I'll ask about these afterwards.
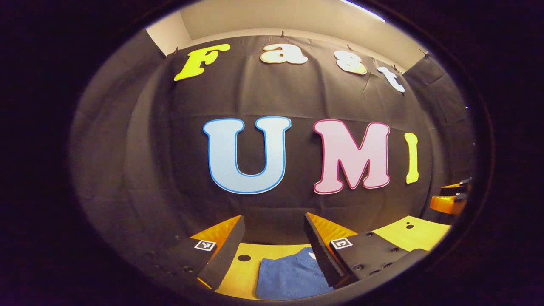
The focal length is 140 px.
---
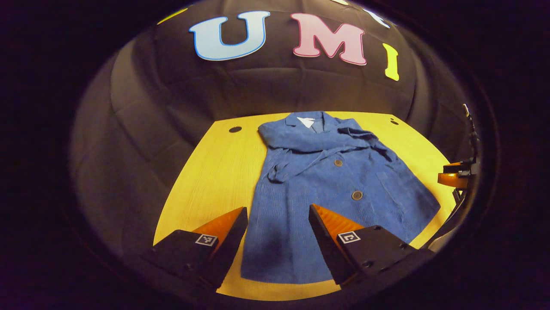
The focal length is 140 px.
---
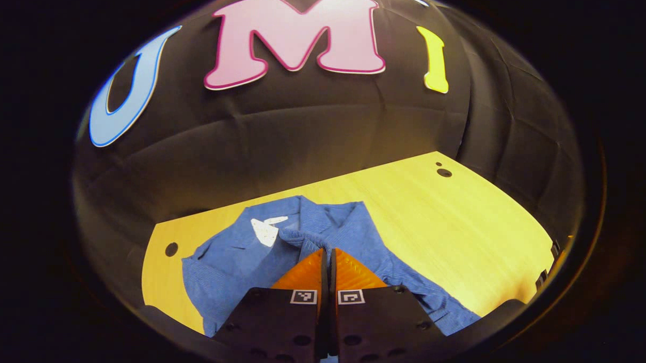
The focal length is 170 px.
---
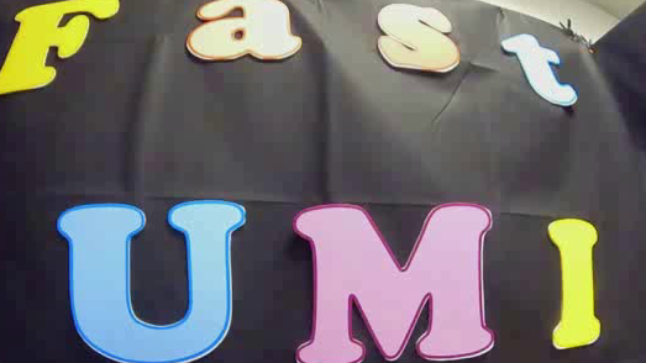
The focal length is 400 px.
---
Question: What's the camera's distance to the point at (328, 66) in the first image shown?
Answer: around 45.7 cm

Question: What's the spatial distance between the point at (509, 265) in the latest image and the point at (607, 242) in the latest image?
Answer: around 30.9 cm

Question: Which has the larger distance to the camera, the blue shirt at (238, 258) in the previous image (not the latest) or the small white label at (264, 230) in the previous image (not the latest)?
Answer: the small white label

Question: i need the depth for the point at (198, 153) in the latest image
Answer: around 67.5 cm

